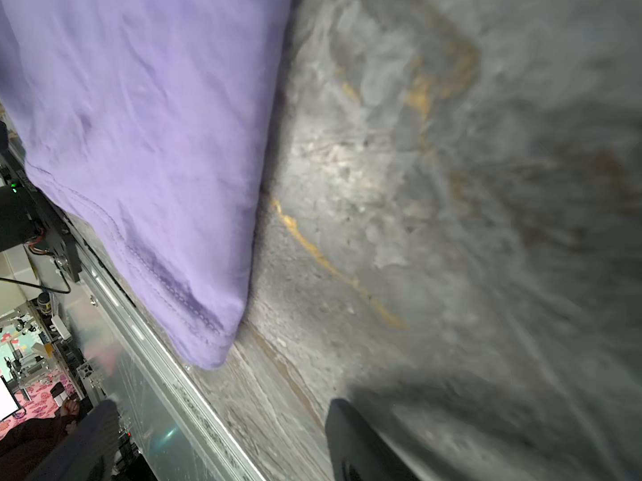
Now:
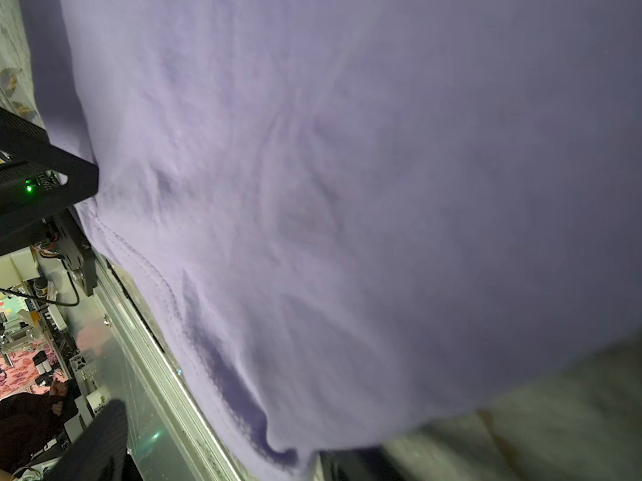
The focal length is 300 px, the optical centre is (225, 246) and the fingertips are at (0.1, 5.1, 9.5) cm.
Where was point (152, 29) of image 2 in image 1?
[53, 0]
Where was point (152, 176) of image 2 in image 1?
[79, 121]
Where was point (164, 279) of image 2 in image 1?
[108, 215]
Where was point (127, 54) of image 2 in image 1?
[43, 25]
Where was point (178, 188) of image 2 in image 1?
[94, 120]
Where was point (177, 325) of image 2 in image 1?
[121, 246]
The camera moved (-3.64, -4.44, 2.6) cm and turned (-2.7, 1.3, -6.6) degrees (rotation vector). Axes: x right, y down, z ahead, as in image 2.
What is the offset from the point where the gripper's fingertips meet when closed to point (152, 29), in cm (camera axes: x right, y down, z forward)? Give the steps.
In image 1: (53, 0)
Lens distortion: small
Without the rotation = (53, 0) rotated by (2.7, -1.3, 6.6) degrees = (68, -48)
Shift in x = 68 - 152 = -84 px
Pixels from centre = 68 - 225 = -157 px
Depth = (focal length * move right - pixels from centre * move ahead) / shift = (300 * (-3.64) - (-157) * 2.6) / (-84) = (-1092 - (-408.2)) / (-84) = -683.8 / (-84) = 8.1 cm
Right of the camera ≈ -2.0 cm
Down from the camera ≈ -5.5 cm
From the fingertips = (right, down, depth) - fingertips = (-2.0, -5.5, 8.1) - (0.1, 5.1, 9.5) = (-2.1, -10.6, -1.4) cm
Is that point where the fingertips would close? no
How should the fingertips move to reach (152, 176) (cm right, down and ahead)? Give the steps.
In image 1: (79, 121)
Lens distortion: small
Without the rotation = (79, 121) rotated by (2.7, -1.3, 6.6) degrees = (84, 86)
Shift in y = 86 - 176 = -90 px
Pixels from centre = 86 - 246 = -160 px
Depth = (focal length * move down - pixels from centre * move ahead) / shift = (300 * (-4.44) - (-160) * 2.6) / (-90) = (-1332 - (-416)) / (-90) = -916 / (-90) = 10.2 cm
Right of the camera ≈ -2.5 cm
Down from the camera ≈ -2.2 cm
From the fingertips = (right, down, depth) - fingertips = (-2.5, -2.2, 10.2) - (0.1, 5.1, 9.5) = (-2.6, -7.3, 0.7) cm
Is that point where the fingertips would close? no
